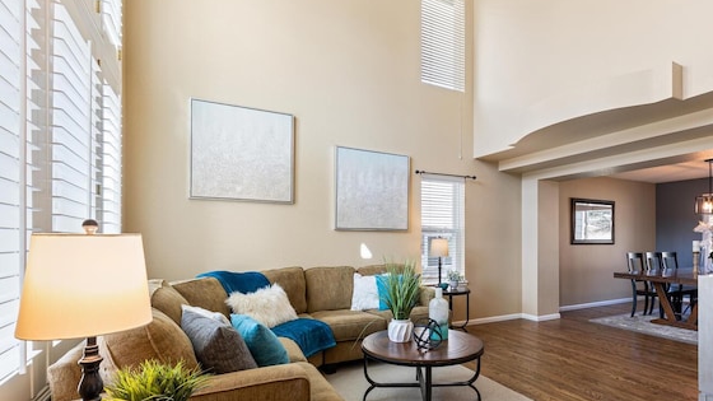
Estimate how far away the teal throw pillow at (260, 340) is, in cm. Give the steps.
Edge pixels: (231, 315), (289, 362)
Physical span ~ 40.3 cm
Apparent span = sqrt((289 - 231)**2 + (362 - 315)**2) = 75 px
Focal length ~ 380 px
Distance = focal length * physical span / apparent span = 380 * 40.3 / 75 = 204.2 cm
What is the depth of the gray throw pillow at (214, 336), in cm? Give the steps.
Edge pixels: (186, 305), (220, 374)
Physical span ~ 35.1 cm
Apparent span = sqrt((220 - 186)**2 + (374 - 305)**2) = 77 px
Distance = focal length * physical span / apparent span = 380 * 35.1 / 77 = 173.2 cm
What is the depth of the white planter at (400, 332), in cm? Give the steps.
Edge pixels: (387, 330), (412, 330)
Physical span ~ 19.2 cm
Apparent span = 412 - 387 = 25 px
Distance = focal length * physical span / apparent span = 380 * 19.2 / 25 = 291.8 cm
